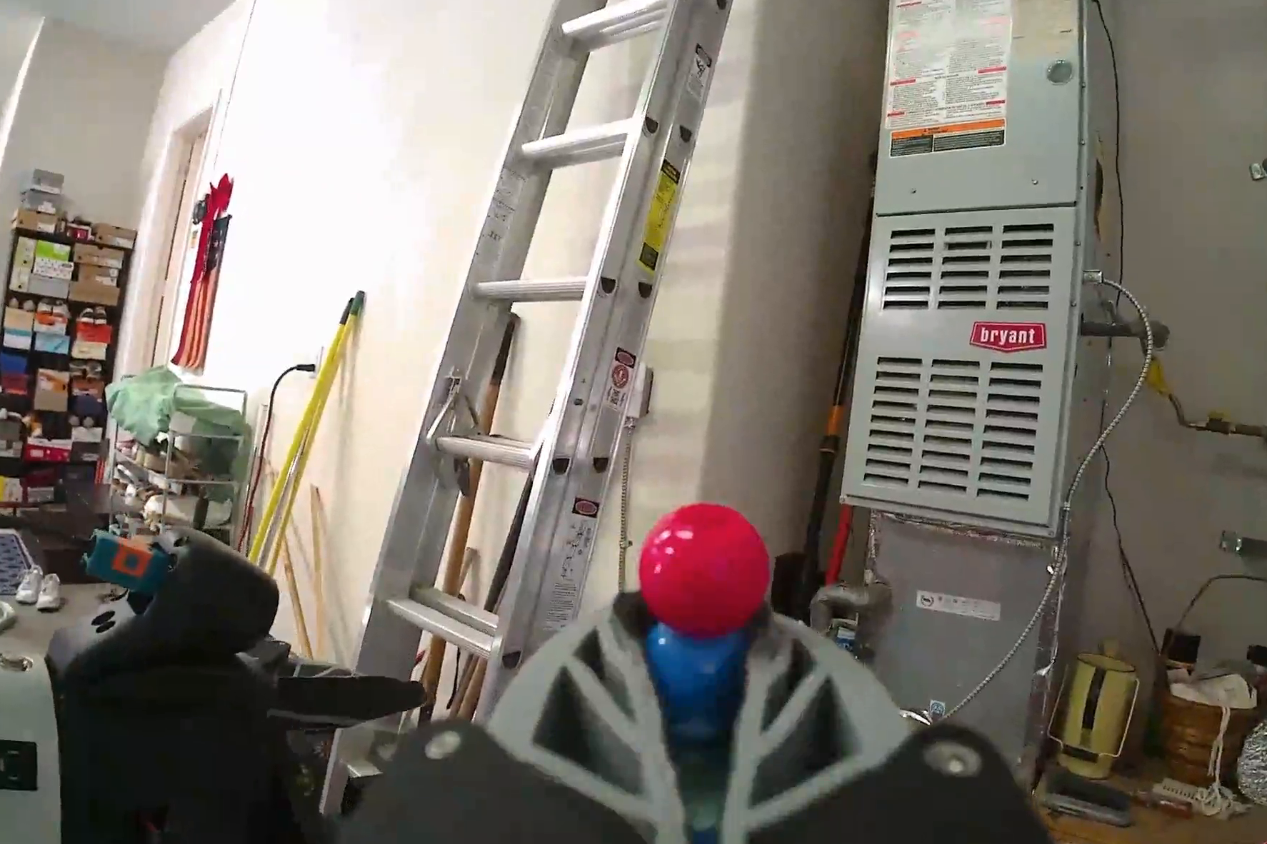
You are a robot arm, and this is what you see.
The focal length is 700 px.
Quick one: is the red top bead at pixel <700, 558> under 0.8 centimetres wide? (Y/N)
N.
